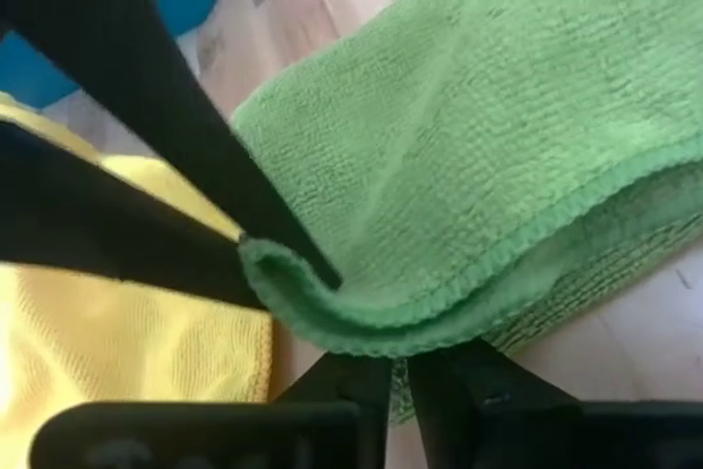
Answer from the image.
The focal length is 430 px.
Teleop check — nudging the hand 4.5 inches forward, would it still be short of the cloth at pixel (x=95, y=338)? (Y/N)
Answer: N
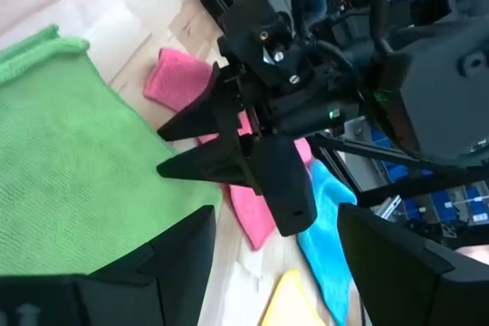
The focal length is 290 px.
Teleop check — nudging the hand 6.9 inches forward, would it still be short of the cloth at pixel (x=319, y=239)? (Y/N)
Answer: Y
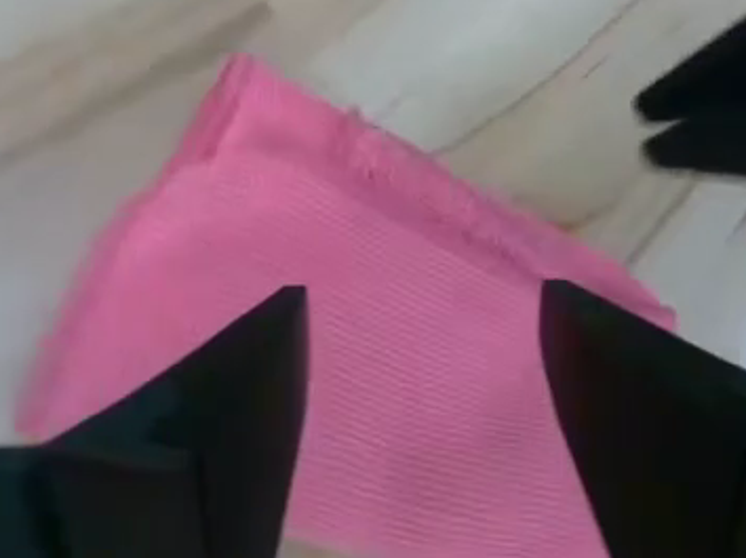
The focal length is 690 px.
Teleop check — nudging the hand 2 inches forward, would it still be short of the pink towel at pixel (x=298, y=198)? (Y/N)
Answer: Y
